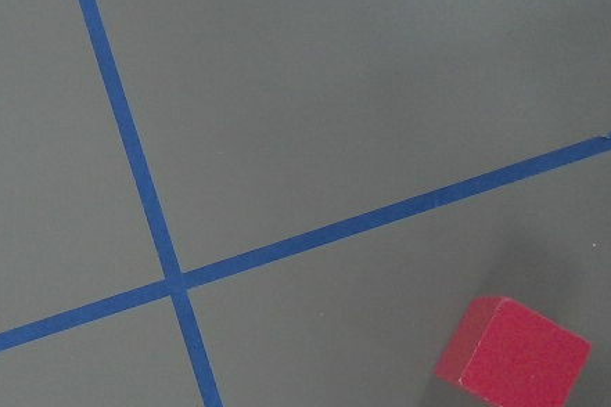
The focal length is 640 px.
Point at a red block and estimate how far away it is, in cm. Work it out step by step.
Location: (509, 356)
Edge pixels: (490, 403), (538, 314)
Size in the image = sqrt((538 - 490)^2 + (403 - 314)^2) = 101 px
Actual size ≈ 5.1 cm
Distance from the camera = focal length * actual size / size in the image = 640 * 5.1 / 101 = 32.3 cm
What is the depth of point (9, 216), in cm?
38.7
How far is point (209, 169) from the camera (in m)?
0.386
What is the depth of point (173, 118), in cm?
39.0
